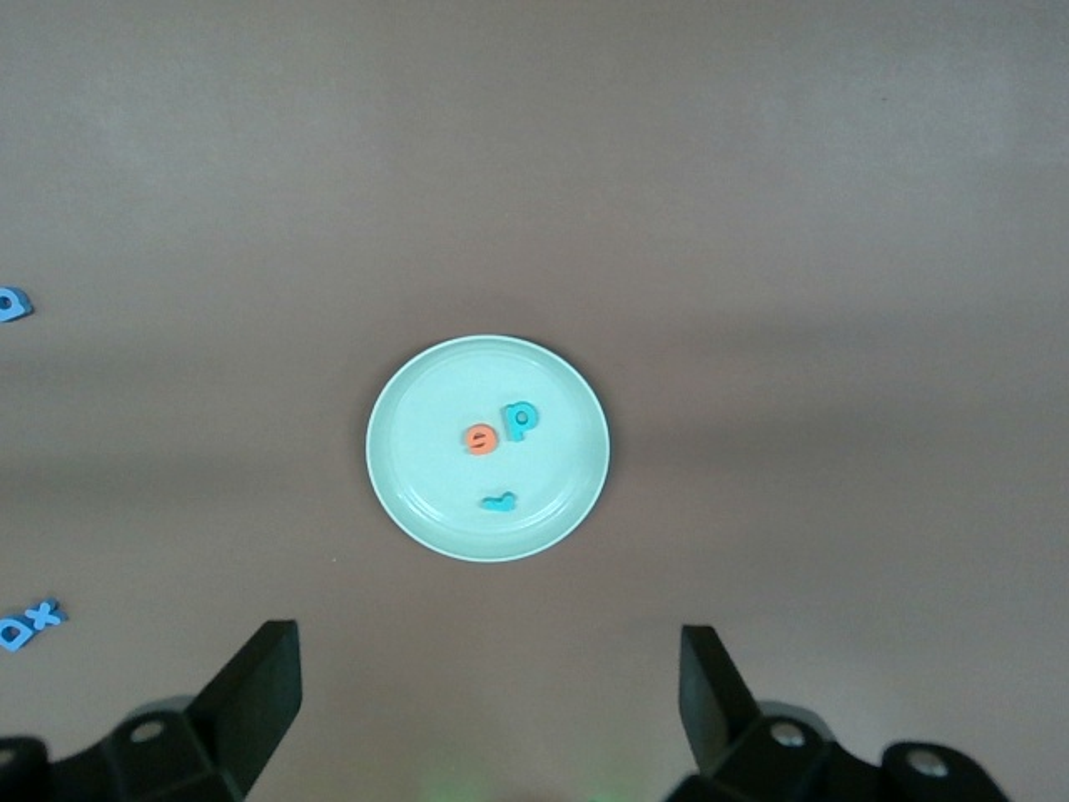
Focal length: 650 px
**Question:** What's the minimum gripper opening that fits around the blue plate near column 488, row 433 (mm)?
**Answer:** approx. 198 millimetres

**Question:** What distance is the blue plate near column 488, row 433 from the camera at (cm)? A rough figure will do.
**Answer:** approx. 54 centimetres

